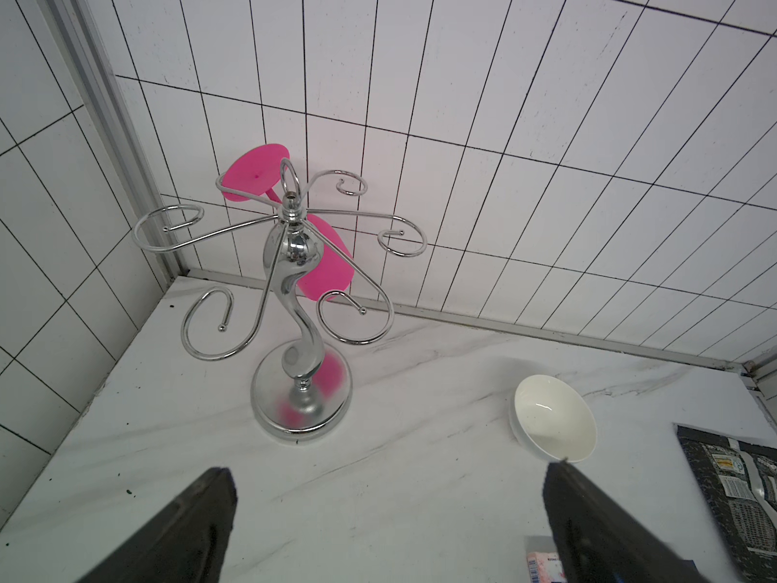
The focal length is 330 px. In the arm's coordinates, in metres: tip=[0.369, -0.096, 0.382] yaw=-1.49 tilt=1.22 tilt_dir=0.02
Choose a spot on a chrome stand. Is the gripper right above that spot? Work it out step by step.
Chrome stand: at (300, 402)
Spot straight below the gripper: (319, 578)
Offset right in the image ≈ -0.048 m
Offset up in the image ≈ 0.180 m
Image right, in the arm's axes = (cos(yaw), sin(yaw)) = (cos(-1.49), sin(-1.49)) = (0.081, -0.997)
Image up, in the arm's axes = (-sin(yaw), cos(yaw)) = (0.997, 0.081)
Move = offset right * image right + offset up * image up = -0.048 * (0.081, -0.997) + 0.180 * (0.997, 0.081) = (0.176, 0.062) m
Goal = tip + move = (0.369, -0.096) + (0.176, 0.062) = (0.545, -0.034) m
Distance to move = sqrt(0.176^2 + 0.062^2) = 0.187 m
Lined up (within 0.02 m)? 0.187 >= 0.02, so no
